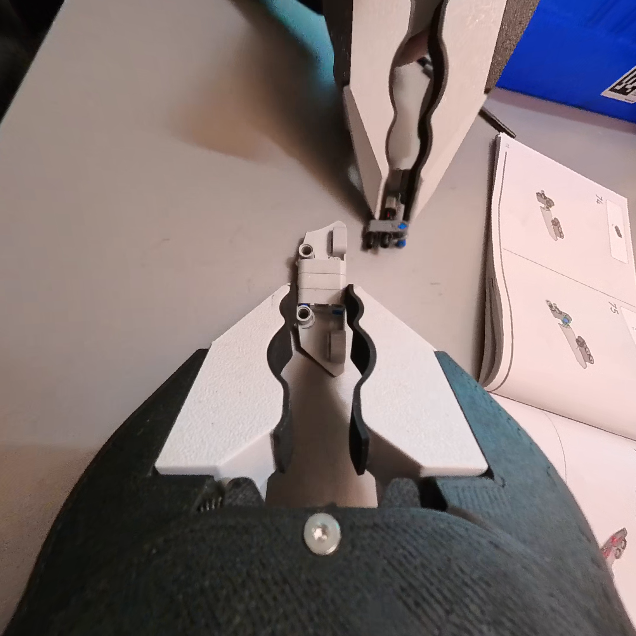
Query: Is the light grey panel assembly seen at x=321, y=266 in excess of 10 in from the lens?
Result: No
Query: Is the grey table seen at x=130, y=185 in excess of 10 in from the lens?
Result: No
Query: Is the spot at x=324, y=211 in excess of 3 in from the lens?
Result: Yes
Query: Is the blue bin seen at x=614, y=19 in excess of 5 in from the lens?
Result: Yes
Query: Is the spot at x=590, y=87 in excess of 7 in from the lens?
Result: Yes
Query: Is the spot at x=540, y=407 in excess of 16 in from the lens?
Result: No
